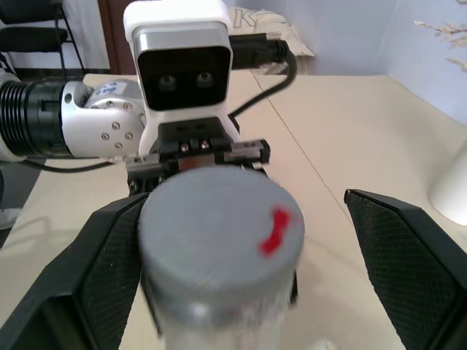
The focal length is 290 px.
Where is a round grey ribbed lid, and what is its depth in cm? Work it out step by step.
Position in the image: (206, 220)
Edges: (139, 233), (303, 233)
Size in pixels = 303 - 139 = 164 px
Actual size: about 4.5 cm
Depth = focal length * actual size / size in pixels = 290 * 4.5 / 164 = 8.0 cm
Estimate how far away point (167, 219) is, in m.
0.082
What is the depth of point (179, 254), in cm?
7.4
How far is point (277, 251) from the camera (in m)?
0.075
